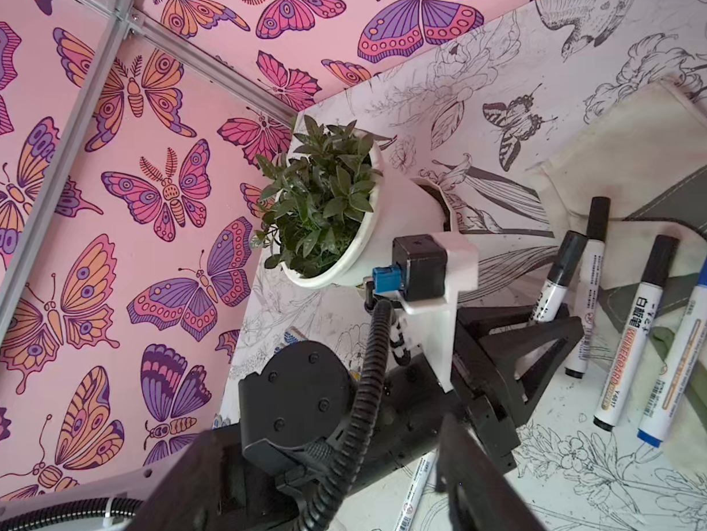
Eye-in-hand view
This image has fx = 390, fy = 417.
Estimate how far the surface at column 376, row 258 lies from the surface at column 341, row 322 in the physical scene. [cm] Number only. Answer: 19.9
What's the depth of the surface at column 484, row 86 in this frame in cm? Number only. Answer: 47.5
Which is at less depth: the surface at column 648, row 154 or the surface at column 224, row 313? Answer: surface at column 648, row 154
How far is the surface at column 435, row 83 located from the surface at column 224, row 313 in cm? Number only. Answer: 60.8
how far away is the surface at column 484, row 86 from the surface at column 620, row 0
[cm] Number only. Answer: 14.4
